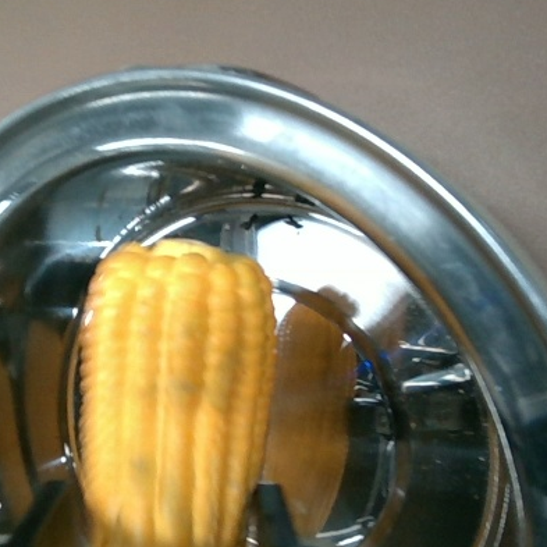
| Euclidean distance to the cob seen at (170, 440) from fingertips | 34 millimeters |
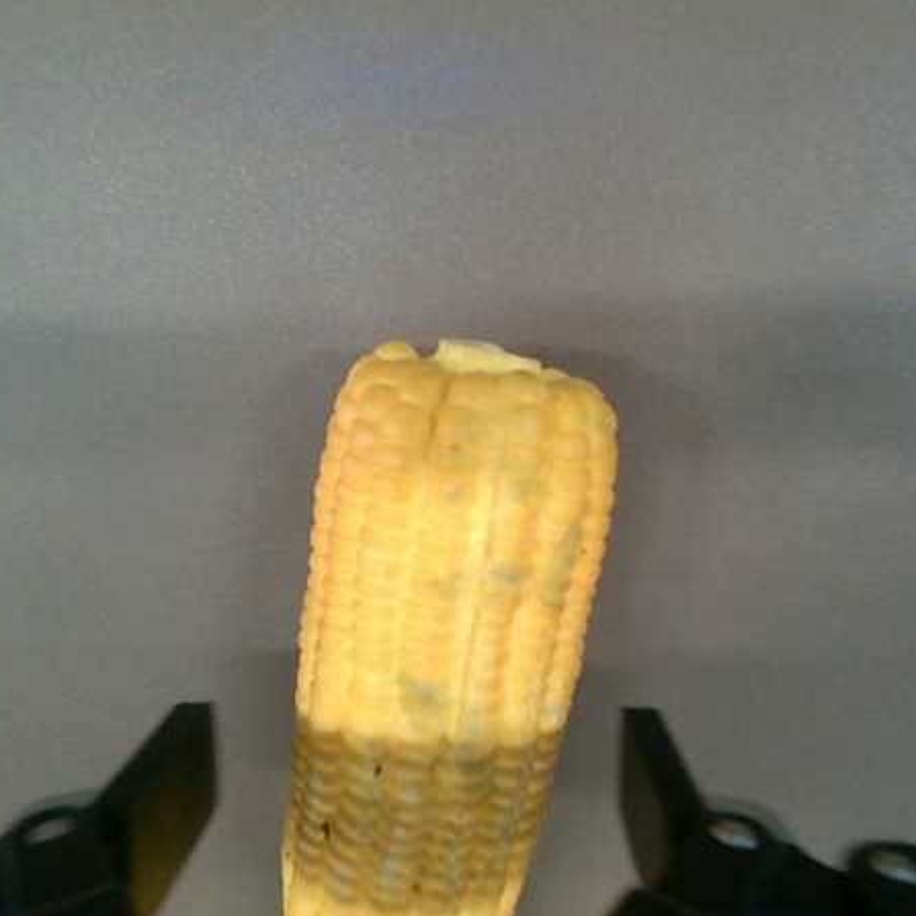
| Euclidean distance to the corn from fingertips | 54 millimeters |
